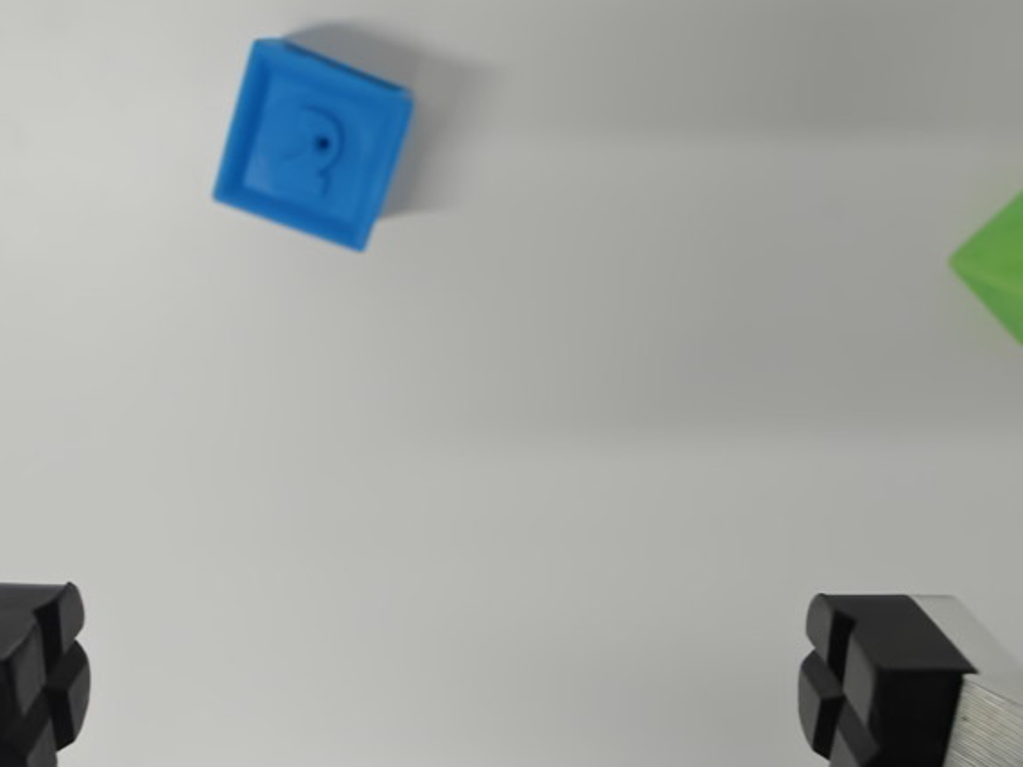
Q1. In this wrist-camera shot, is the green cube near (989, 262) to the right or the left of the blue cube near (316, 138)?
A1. Right.

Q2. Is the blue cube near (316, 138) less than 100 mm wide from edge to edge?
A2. Yes.

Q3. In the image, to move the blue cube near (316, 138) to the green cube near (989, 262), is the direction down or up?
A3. Down.

